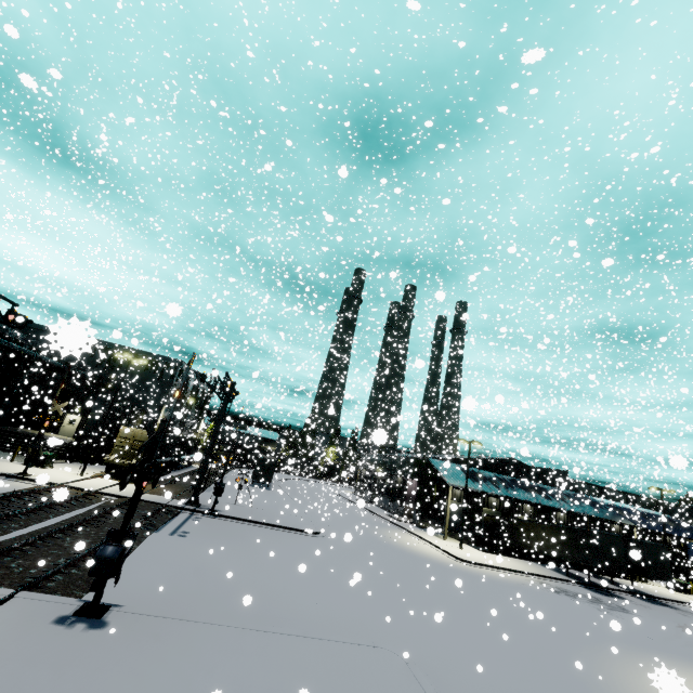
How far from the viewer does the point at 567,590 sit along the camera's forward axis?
2592 centimetres

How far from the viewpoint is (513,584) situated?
24.1 metres

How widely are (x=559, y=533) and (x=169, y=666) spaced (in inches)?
1387

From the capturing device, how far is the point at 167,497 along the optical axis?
732 cm

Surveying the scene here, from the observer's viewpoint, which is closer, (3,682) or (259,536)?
(3,682)

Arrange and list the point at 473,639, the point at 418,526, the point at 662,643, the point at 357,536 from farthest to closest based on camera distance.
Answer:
the point at 418,526, the point at 357,536, the point at 662,643, the point at 473,639

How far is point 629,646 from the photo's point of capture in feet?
54.5

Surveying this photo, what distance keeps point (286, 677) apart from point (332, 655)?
6.15 ft

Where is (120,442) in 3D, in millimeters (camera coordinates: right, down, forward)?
(-19313, 8197, 29641)

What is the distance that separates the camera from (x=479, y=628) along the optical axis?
1471cm

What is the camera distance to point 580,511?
3975cm

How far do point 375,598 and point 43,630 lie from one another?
1217 cm

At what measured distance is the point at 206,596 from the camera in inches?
478

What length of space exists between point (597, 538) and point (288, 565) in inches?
1042

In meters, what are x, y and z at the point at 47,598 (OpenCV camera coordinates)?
(-8.01, 6.74, 9.27)

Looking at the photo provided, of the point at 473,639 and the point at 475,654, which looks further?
the point at 473,639

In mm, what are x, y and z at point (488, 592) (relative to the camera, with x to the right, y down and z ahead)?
(8443, 14608, 20547)

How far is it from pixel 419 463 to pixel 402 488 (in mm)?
5839

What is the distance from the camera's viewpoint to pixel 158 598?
1123 cm

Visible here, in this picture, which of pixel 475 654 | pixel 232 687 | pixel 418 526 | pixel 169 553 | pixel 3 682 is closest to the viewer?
pixel 3 682

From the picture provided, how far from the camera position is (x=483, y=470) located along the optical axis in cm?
4438

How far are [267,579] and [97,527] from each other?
865 cm

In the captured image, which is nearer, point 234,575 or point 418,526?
point 234,575
